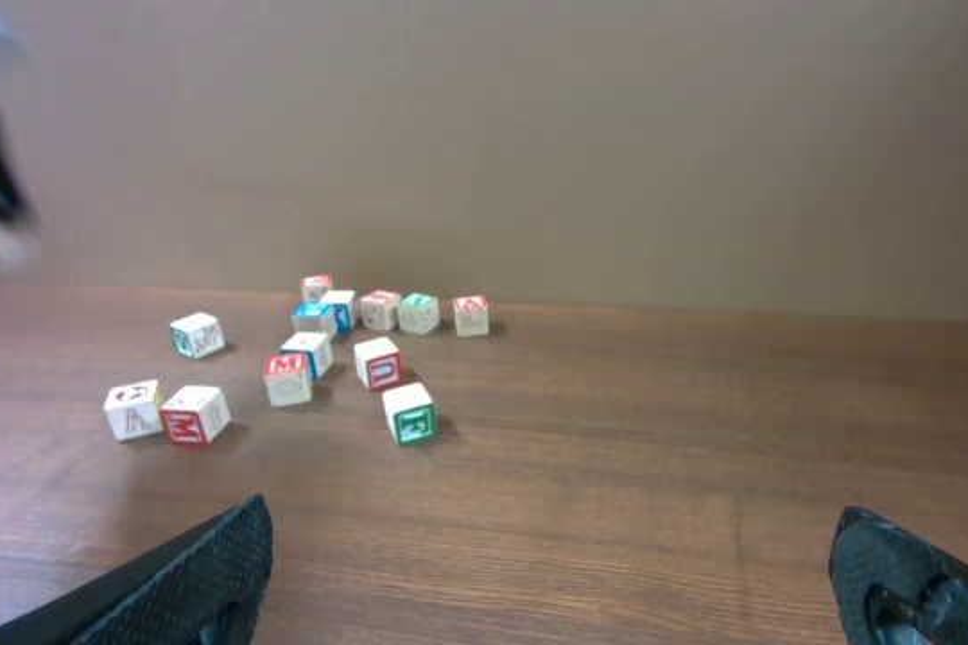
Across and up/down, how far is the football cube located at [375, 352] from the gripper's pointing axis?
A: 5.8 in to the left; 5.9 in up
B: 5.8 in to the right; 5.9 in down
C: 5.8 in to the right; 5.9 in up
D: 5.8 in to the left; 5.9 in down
D

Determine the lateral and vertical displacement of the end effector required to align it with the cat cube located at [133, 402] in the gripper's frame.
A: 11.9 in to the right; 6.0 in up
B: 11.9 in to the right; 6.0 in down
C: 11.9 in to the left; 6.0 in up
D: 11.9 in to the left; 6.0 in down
D

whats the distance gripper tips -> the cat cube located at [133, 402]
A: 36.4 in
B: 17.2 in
B

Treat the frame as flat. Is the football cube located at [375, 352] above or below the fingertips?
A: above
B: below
A

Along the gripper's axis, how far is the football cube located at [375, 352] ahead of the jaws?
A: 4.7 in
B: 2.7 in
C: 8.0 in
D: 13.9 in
D

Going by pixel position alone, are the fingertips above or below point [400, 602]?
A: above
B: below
A

